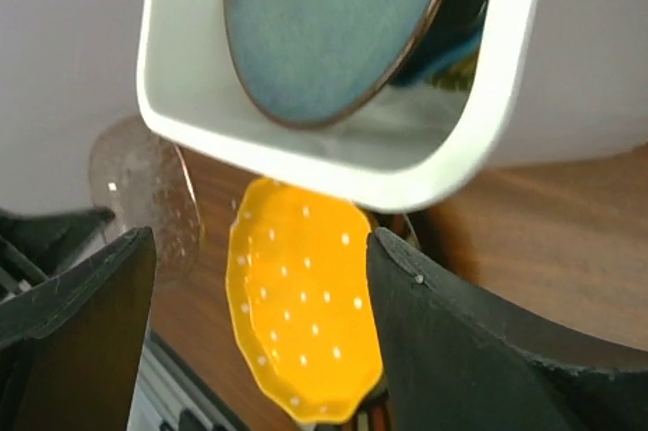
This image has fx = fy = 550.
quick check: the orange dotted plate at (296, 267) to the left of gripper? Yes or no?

No

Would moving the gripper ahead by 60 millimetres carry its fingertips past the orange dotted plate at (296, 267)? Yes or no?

No

